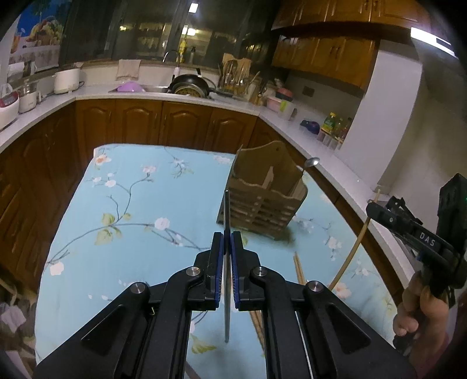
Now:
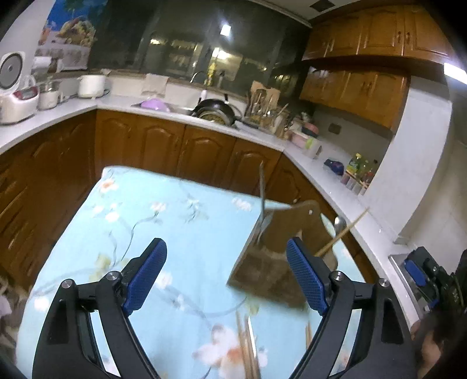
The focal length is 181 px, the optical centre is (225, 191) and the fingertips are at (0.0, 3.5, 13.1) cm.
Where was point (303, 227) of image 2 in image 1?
[273, 164]
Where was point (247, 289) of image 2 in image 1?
[234, 225]
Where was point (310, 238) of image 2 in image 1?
[280, 172]
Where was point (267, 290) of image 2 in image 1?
[252, 222]
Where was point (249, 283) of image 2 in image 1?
[235, 218]
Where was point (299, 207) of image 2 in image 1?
[266, 146]
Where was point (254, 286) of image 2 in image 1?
[240, 221]
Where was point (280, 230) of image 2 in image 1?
[253, 166]
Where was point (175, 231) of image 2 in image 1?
[166, 185]
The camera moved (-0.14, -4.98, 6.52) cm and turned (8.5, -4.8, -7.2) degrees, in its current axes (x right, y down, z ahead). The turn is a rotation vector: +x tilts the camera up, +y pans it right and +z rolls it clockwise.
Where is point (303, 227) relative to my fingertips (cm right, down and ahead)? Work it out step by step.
Match in image 1: (273, 164)
Lens distortion: too large to triangulate
Estimated depth ≈ 27.4 cm
Right of the camera ≈ 12.9 cm
Down from the camera ≈ 6.0 cm
Offset = (right, down, depth) - fingertips = (12.9, 6.0, 27.4) - (0.0, 3.5, 13.1) = (12.9, 2.5, 14.3) cm
Would the fingertips close on that exact spot? no
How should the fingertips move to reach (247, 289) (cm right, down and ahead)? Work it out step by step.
Match in image 1: (234, 225)
Lens distortion: too large to triangulate
Estimated depth ≈ 28.7 cm
Right of the camera ≈ 3.9 cm
Down from the camera ≈ 17.4 cm
Offset = (right, down, depth) - fingertips = (3.9, 17.4, 28.7) - (0.0, 3.5, 13.1) = (3.9, 13.9, 15.6) cm
Would the fingertips close on that exact spot? no
